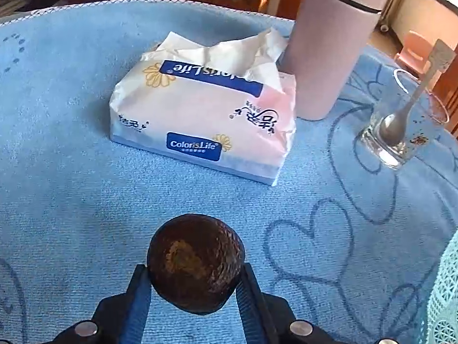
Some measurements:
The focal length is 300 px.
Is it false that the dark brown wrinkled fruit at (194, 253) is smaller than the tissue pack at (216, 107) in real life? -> No.
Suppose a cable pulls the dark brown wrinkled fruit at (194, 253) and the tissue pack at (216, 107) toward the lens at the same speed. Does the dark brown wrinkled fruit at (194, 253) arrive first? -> Yes.
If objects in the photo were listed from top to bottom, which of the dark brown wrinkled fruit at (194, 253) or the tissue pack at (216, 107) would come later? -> The dark brown wrinkled fruit.
